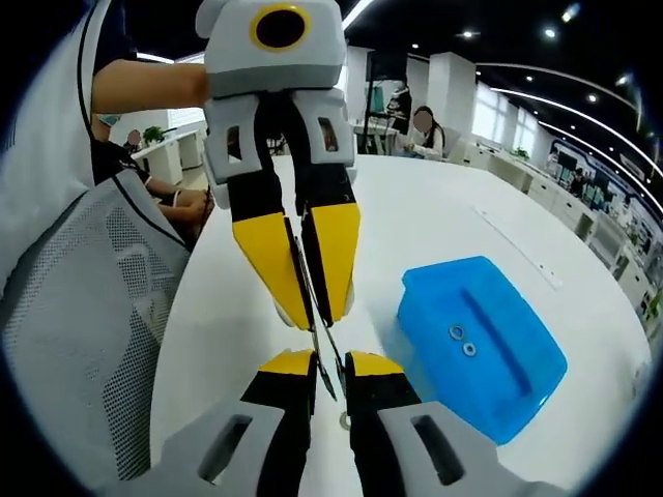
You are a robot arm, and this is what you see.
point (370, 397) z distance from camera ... 66mm.
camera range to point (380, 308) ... 218mm.
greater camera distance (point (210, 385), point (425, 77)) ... Point (425, 77).
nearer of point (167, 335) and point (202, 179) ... Point (167, 335).
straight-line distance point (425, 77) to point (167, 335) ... 5264mm.
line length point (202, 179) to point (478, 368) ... 3461mm.
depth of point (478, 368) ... 153mm.
